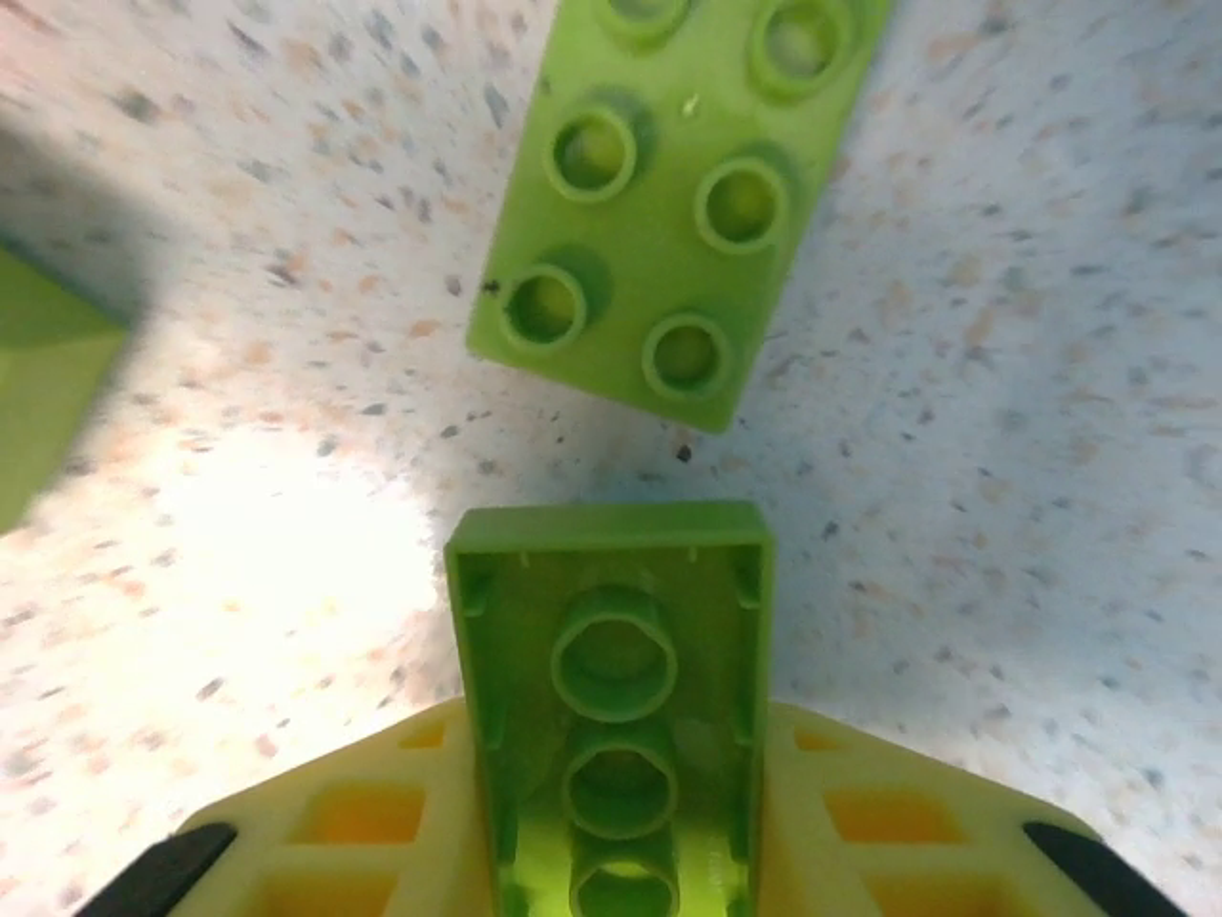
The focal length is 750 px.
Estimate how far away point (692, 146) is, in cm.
7.8
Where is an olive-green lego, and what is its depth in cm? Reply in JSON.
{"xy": [611, 593], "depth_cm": 7.8}
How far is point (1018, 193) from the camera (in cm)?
8.6
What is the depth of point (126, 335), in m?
0.094
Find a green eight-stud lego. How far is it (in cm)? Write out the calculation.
Position in the image: (680, 213)
Edge pixels: (526, 126), (811, 220)
Size in pixels = sqrt((811 - 526)^2 + (220 - 126)^2) = 300 px
True size: about 3.2 cm
Distance from the camera = focal length * true size / size in pixels = 750 * 3.2 / 300 = 8.0 cm
